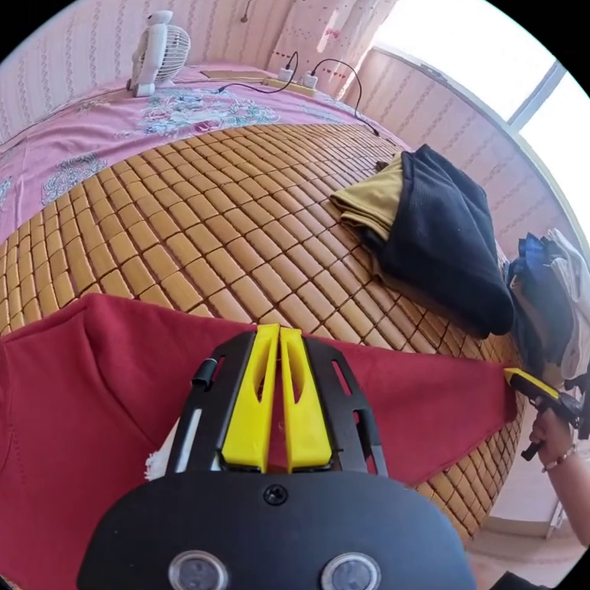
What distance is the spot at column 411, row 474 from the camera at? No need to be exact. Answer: 13 centimeters.
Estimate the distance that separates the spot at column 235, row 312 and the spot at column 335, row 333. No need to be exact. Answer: 9 centimeters.
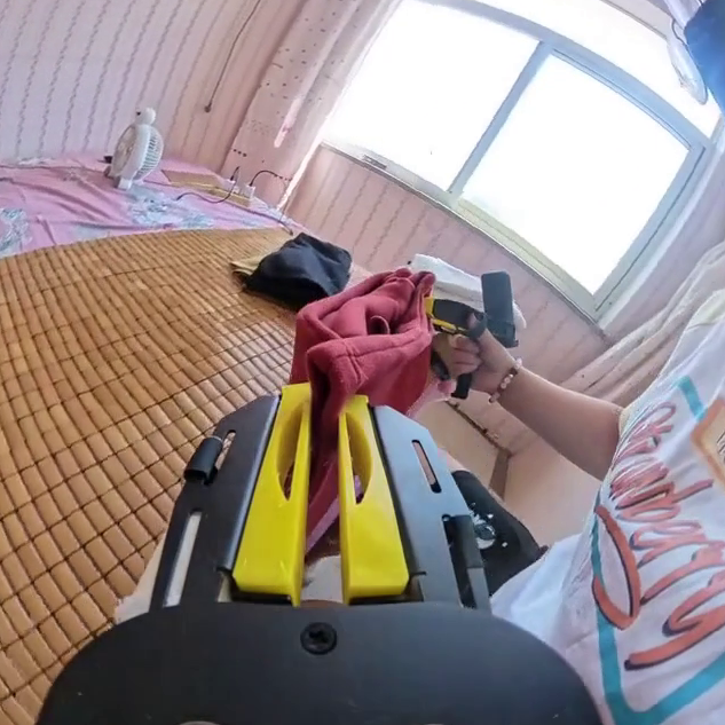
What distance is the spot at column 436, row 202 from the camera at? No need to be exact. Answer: 144 centimeters.
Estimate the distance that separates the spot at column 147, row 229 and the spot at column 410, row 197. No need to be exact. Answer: 122 centimeters.
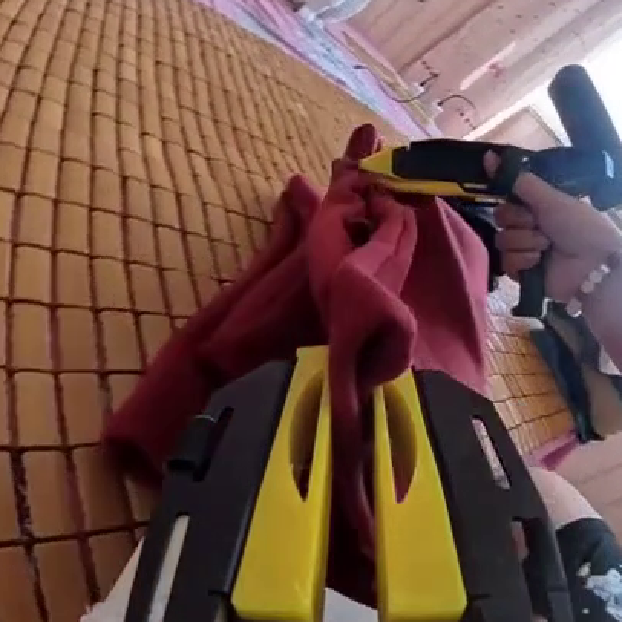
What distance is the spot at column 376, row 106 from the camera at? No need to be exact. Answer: 96 centimeters.
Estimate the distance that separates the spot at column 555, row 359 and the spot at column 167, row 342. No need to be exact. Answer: 75 centimeters.
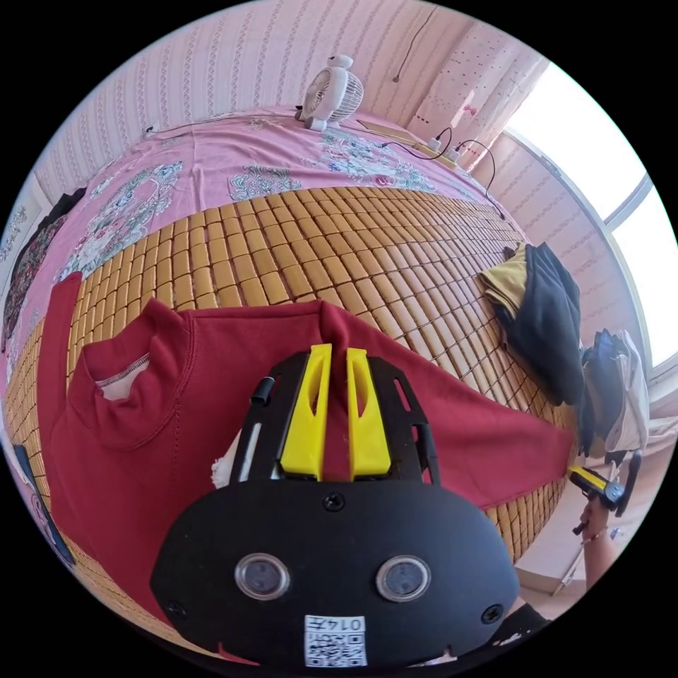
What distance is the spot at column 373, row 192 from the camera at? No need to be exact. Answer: 28 centimeters.
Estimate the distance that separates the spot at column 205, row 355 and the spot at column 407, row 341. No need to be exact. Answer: 19 centimeters.
